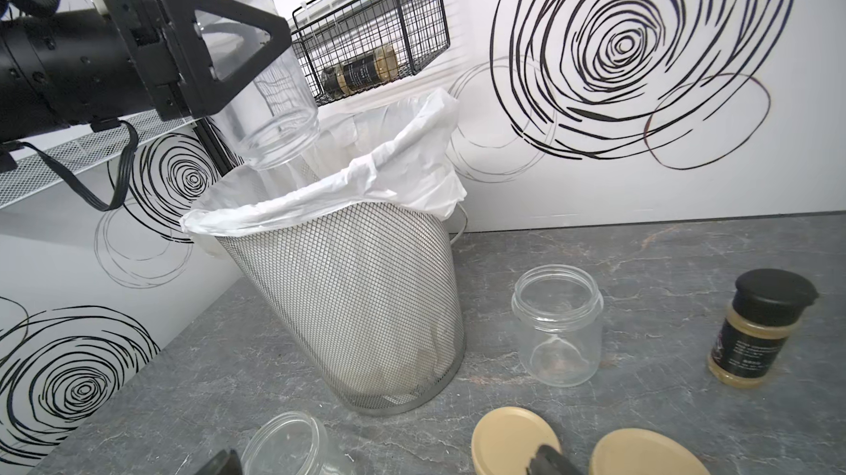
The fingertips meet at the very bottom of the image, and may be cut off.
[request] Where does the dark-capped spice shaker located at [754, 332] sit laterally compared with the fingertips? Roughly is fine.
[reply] right 12 in
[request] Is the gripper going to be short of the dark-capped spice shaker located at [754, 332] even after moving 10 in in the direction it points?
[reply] no
